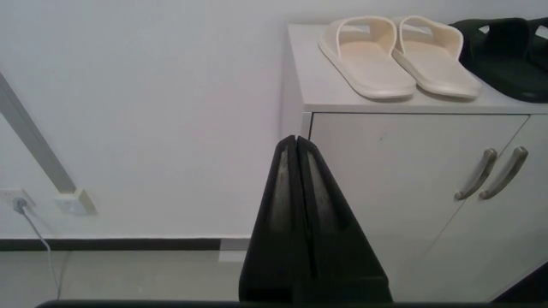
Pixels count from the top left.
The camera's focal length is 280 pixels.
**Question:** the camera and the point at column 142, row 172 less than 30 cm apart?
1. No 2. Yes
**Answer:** 1

